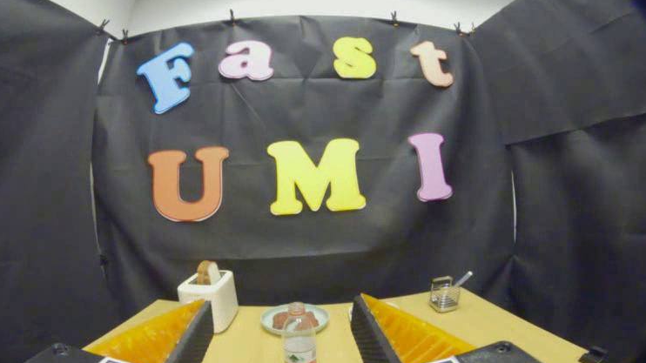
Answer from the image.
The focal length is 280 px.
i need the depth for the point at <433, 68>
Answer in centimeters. 113.8
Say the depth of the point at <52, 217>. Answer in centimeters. 64.1
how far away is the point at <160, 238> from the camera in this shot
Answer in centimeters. 93.0
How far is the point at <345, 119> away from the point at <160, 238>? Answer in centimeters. 89.8
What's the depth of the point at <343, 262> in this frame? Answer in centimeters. 100.1
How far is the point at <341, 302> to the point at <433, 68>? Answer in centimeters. 122.3
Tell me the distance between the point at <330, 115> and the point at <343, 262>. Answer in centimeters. 64.1
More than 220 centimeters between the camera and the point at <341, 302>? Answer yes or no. no
